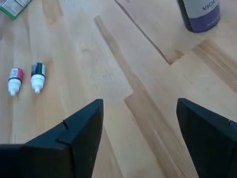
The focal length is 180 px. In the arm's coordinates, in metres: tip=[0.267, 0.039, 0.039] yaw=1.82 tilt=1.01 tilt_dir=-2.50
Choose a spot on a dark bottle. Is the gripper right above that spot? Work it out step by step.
Dark bottle: at (198, 3)
Where the gripper would land: (172, 128)
Error right in the image ≈ 0.046 m
Error up in the image ≈ 0.087 m
Image right, in the arm's axes = (cos(yaw), sin(yaw)) = (cos(1.82), sin(1.82)) = (-0.247, 0.969)
Image up, in the arm's axes = (-sin(yaw), cos(yaw)) = (-0.969, -0.247)
Move = error right × image right + error up × image up = 0.046 × (-0.247, 0.969) + 0.087 × (-0.969, -0.247) = (-0.096, 0.023) m
Goal = tip + move = (0.267, 0.039) + (-0.096, 0.023) = (0.171, 0.062) m
Length of the move = √((-0.096)² + 0.023²) = 0.099 m
Lined up (within 0.02 m)? 0.099 ≥ 0.02, so no
